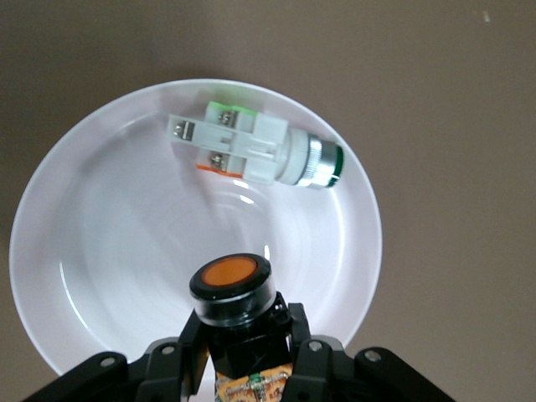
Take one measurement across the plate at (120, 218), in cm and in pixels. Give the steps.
Real size ≈ 17.7 cm
Edges: (11, 238), (375, 201)
Size in pixels = √((375 − 11)² + (238 − 201)²) = 366 px
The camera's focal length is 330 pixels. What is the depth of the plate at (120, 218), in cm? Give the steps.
Depth = focal length × real size ÷ size in pixels = 330 × 17.7 ÷ 366 = 16.0 cm
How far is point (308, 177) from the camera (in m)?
0.153
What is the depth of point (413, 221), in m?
0.207
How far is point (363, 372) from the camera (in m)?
0.103
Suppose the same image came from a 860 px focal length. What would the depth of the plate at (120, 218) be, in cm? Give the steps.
Depth = focal length × real size ÷ size in pixels = 860 × 17.7 ÷ 366 = 41.6 cm
